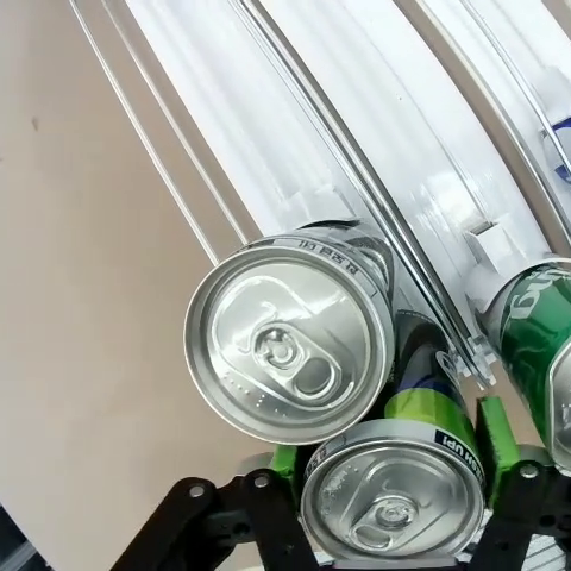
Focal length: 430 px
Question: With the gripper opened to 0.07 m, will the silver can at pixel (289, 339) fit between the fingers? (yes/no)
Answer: yes

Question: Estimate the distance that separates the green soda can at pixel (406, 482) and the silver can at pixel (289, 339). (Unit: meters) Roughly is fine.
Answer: 0.05

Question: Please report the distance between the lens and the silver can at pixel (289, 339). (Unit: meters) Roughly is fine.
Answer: 0.11

